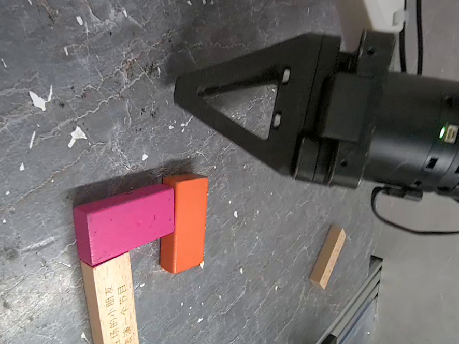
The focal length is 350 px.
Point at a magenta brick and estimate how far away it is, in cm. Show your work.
Pixel: (127, 220)
Endpoints: (76, 238), (174, 211)
Size in pixels = √((174 - 76)² + (238 - 211)²) = 102 px
Actual size ≈ 6.0 cm
Depth = focal length × actual size / size in pixels = 350 × 6.0 / 102 = 20.6 cm
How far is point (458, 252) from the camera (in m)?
0.568
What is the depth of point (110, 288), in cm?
19.3
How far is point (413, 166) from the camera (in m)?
0.164
